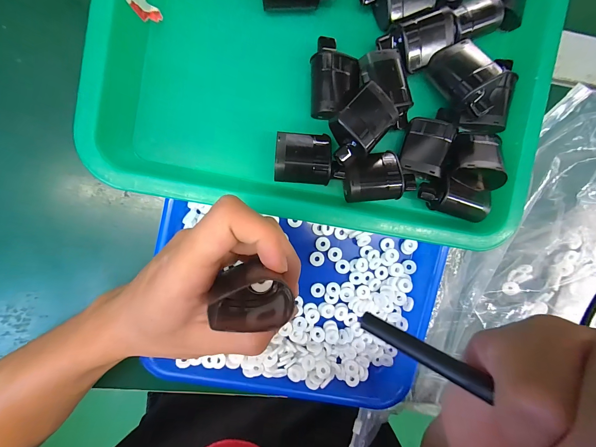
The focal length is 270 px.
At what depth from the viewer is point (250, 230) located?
12.5 cm

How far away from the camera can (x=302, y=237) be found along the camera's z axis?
251 millimetres

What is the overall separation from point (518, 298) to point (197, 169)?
1.126 feet

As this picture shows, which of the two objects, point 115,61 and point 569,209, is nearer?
point 115,61

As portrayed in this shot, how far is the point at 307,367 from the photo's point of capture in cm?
24.2

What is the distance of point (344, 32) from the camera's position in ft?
0.743

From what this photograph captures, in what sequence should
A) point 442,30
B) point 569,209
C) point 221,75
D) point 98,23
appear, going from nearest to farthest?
point 98,23, point 442,30, point 221,75, point 569,209

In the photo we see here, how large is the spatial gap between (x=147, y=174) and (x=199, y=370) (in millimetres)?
171

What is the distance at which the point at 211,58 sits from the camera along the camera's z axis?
0.221 m

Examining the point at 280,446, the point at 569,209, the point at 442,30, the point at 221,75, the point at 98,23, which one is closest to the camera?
the point at 98,23

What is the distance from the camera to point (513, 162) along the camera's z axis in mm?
211

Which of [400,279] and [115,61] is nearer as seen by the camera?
[115,61]

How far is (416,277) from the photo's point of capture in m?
0.257

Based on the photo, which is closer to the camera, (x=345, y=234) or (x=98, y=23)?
(x=98, y=23)

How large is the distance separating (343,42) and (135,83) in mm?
170

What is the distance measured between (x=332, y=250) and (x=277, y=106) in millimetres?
143

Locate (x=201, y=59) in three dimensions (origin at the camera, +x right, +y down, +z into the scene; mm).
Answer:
(-79, -133, 218)

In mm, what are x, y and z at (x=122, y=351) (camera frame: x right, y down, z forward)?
(-104, 76, 159)

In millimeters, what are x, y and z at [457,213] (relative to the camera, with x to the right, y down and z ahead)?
(131, -8, 221)

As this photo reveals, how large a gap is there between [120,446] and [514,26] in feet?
1.555

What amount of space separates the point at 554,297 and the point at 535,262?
5.0cm

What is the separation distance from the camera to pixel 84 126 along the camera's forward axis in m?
0.175

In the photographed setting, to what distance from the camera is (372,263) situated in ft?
0.840
